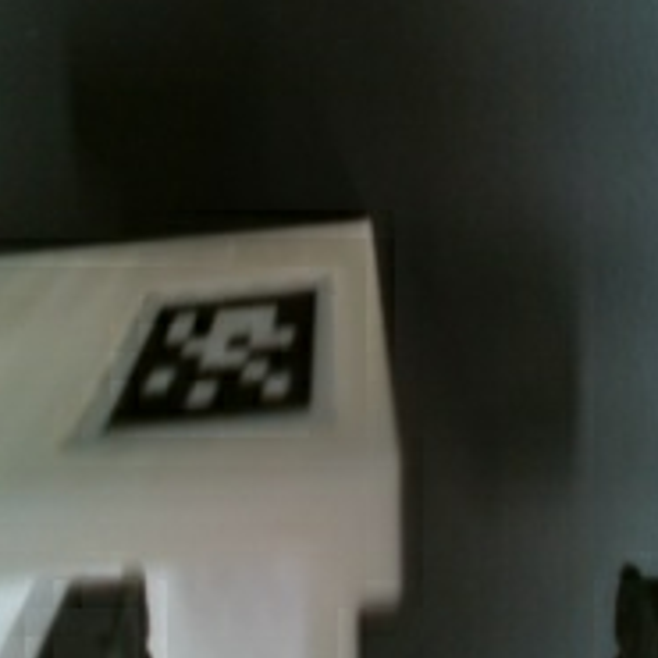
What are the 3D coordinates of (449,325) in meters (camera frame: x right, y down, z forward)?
(0.020, 0.000, 0.091)

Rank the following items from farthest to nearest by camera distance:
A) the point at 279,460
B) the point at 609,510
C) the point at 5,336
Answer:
the point at 609,510, the point at 5,336, the point at 279,460

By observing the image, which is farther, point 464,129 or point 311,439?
point 464,129

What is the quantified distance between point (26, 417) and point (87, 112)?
36mm

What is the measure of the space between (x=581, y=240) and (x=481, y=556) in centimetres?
3.5

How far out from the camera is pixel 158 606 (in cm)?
10.1

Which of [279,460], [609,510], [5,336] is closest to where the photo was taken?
[279,460]

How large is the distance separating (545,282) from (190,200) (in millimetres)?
56

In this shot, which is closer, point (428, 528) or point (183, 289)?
point (183, 289)

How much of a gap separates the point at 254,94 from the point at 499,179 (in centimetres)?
3.8

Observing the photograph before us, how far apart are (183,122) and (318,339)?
0.111 feet

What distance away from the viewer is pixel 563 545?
9.8cm

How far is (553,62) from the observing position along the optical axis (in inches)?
3.24

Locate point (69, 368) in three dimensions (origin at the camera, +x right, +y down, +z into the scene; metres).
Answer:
(-0.029, 0.002, 0.065)

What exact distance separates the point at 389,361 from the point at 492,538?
0.087 feet

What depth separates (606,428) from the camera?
0.307 ft

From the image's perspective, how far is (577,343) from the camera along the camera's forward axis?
0.298 ft

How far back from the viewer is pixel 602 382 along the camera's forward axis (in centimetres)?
9.2

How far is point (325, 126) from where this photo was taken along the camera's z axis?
85 mm

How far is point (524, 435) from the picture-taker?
0.094 metres

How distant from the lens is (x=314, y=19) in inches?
3.22

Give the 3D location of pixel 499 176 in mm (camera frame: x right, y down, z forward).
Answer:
(26, -13, 86)
